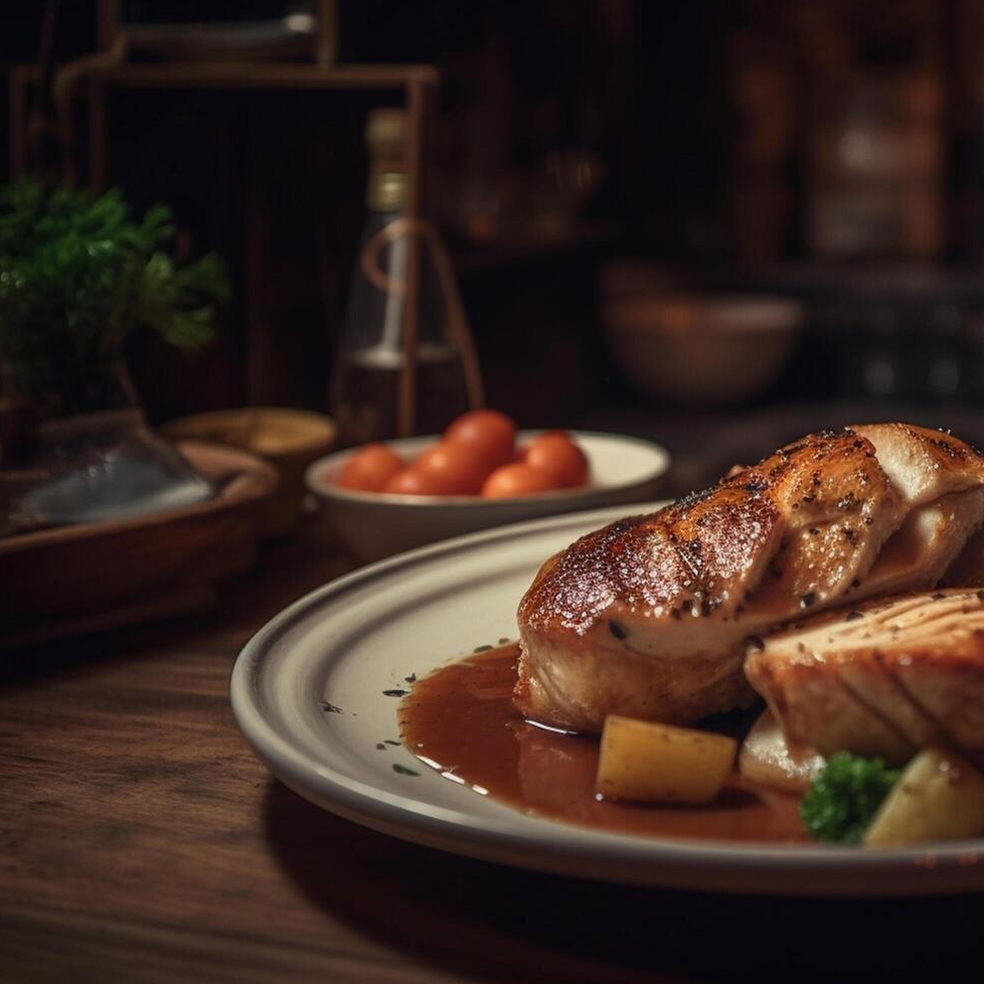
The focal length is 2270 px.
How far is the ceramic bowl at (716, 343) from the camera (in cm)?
160.5
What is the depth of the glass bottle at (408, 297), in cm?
100.8
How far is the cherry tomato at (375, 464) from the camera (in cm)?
89.4
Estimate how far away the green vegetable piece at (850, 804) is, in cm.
62.2
